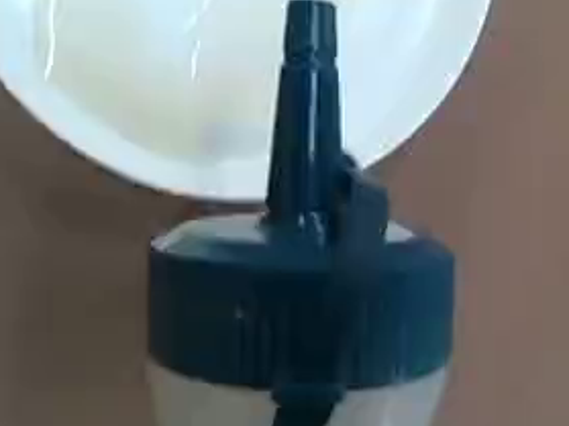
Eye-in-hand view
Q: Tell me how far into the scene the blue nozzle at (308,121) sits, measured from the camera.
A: Approximately 4.6 inches.
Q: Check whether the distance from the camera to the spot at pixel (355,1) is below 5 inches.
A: No
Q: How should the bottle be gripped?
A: Hold it gently around its body below the cap, without squeezing hard enough to push out the contents.
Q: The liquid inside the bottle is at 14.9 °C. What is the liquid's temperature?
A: 14.9 °C
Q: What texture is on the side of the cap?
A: Vertical ridges
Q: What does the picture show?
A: A squeeze bottle with a dark blue cap and tapered nozzle is in front of a round white dish on a brownish surface.
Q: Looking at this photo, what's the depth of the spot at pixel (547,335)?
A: About 13.3 inches from the camera.
